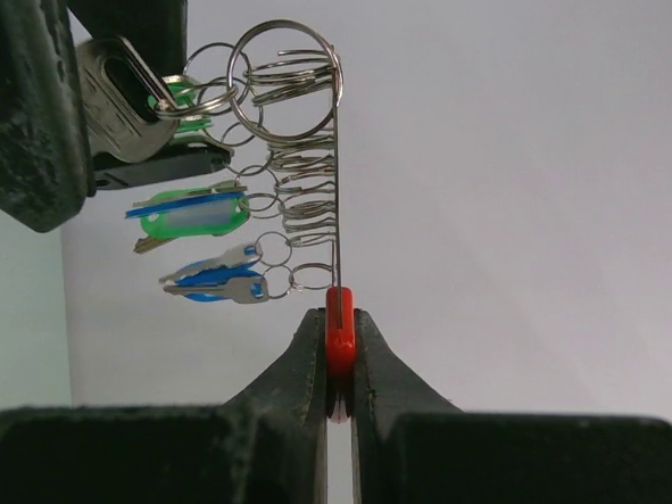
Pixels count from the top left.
Operator: How far is point [115, 230] away from point [171, 376] in cm?
Robot: 21.3 cm
Operator: Now determine: point [1, 188] or point [115, 230], which is farther from the camera?
Robot: point [115, 230]
Operator: Which is further off, point [171, 376] or point [92, 69]?
Robot: point [171, 376]
Operator: From this vantage point, how far off is point [346, 179] in cm?
Robot: 63.3 cm
Operator: How far from the camera would you say point [166, 40] is in cm?
Robot: 12.1 cm
Operator: How much distance lies between point [1, 188] and point [346, 179], point to point in cm?
Robot: 56.5 cm
